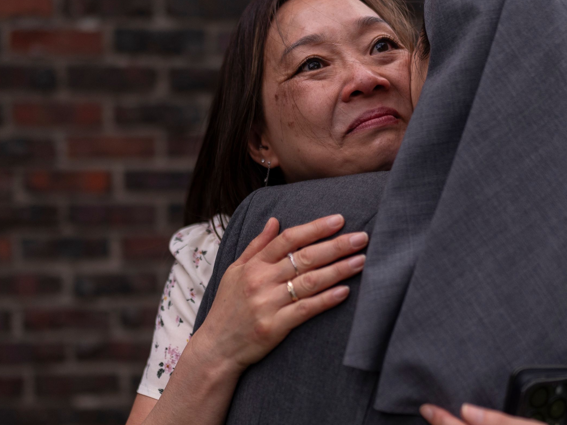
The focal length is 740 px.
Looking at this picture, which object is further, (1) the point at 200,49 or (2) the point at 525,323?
(1) the point at 200,49

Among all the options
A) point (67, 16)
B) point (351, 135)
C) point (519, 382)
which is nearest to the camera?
point (519, 382)

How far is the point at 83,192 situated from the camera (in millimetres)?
2611

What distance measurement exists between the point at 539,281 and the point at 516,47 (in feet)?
0.94

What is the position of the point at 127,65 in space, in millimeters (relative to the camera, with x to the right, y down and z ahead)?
(-517, -490, 2562)

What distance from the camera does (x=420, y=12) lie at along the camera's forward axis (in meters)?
2.20

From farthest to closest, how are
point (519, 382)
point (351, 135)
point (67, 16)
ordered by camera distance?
point (67, 16), point (351, 135), point (519, 382)

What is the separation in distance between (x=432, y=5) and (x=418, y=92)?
10.0 inches

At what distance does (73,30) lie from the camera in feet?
8.35

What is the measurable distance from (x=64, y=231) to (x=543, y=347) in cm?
204

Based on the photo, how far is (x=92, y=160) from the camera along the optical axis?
102 inches

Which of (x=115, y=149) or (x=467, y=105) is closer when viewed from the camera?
(x=467, y=105)

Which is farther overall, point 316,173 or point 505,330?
point 316,173

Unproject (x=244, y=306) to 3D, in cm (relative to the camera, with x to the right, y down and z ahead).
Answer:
(-6, 15, 115)

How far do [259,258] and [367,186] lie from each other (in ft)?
0.67

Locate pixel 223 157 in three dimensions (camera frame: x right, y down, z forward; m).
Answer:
(-0.13, -0.12, 1.63)

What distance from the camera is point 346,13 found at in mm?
1520

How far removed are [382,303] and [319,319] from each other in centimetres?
16

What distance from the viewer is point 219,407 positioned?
1210 mm

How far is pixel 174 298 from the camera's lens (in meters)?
1.52

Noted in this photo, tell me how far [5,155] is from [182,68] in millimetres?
659

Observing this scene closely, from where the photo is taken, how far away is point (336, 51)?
1484 millimetres

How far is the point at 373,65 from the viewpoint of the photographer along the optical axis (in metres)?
1.46
